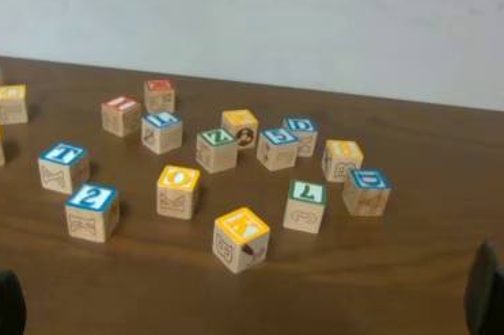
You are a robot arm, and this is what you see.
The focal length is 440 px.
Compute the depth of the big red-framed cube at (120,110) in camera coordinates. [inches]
Somewhere near 17.6 in.
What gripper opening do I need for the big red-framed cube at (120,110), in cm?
Around 3.9 cm, I'd say.
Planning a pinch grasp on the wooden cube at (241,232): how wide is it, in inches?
About 1.8 in.
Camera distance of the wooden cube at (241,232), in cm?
I'd say 31.0 cm.
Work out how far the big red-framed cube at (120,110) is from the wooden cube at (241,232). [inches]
8.2 in
